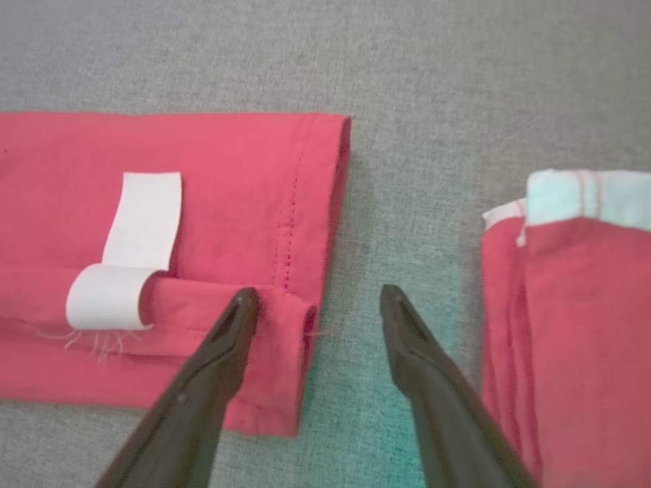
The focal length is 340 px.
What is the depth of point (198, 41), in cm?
16.4
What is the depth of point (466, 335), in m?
0.11
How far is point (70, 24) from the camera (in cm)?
18.5
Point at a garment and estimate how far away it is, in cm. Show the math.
Location: (0, 182)
Edges: (112, 404), (113, 115)
Size in the image = sqrt((113 - 112)**2 + (404 - 115)**2) = 289 px
Actual size ~ 11.8 cm
Depth = focal length * actual size / size in the image = 340 * 11.8 / 289 = 13.9 cm
